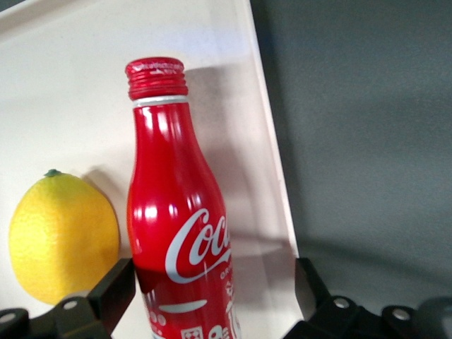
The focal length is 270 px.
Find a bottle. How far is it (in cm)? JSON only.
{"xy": [177, 212], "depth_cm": 11.9}
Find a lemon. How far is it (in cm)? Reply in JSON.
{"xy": [64, 236], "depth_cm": 14.6}
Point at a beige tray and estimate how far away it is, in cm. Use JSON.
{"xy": [71, 85], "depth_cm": 17.9}
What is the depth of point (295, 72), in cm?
14.8
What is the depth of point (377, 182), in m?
0.147
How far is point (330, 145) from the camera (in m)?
0.149
